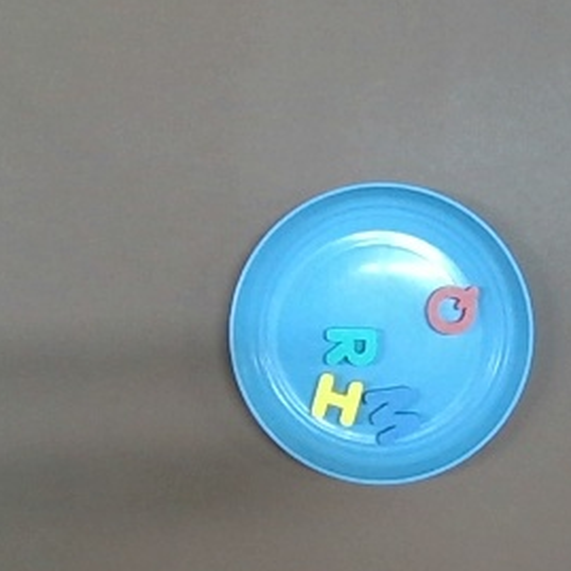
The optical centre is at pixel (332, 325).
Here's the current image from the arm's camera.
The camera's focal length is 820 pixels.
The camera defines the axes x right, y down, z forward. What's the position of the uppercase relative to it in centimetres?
(0.6, 5.0, 55.4)

